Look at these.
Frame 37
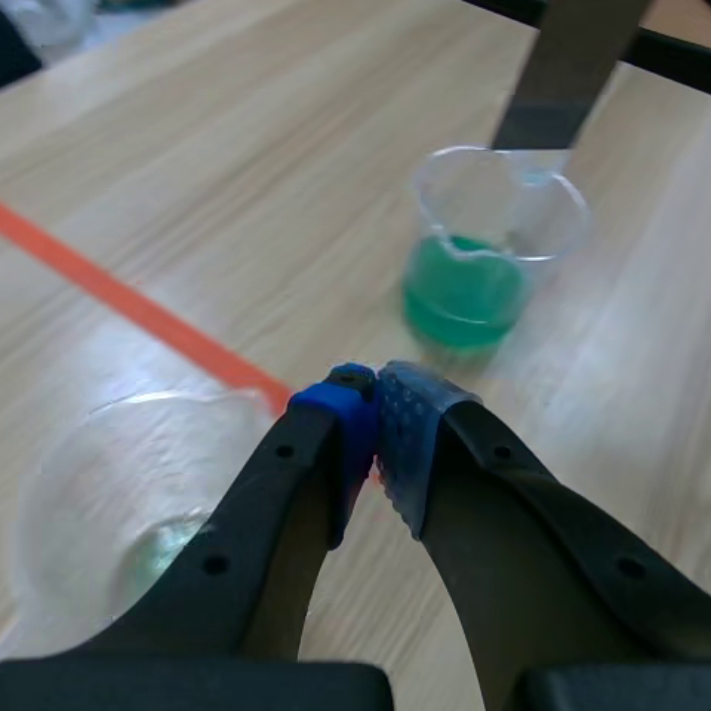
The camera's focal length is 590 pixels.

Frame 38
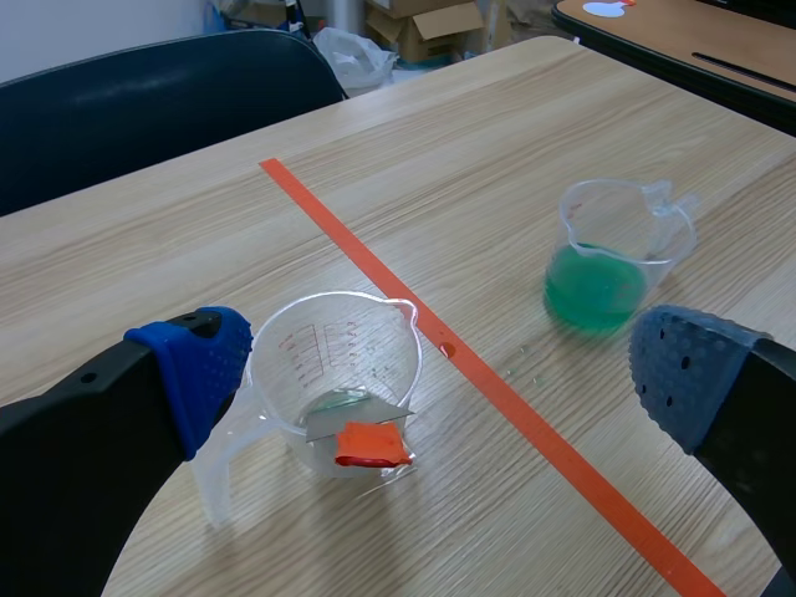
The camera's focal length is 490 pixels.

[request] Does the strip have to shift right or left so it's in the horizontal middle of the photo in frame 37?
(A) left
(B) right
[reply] B
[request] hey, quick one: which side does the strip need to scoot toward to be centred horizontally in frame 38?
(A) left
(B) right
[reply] A
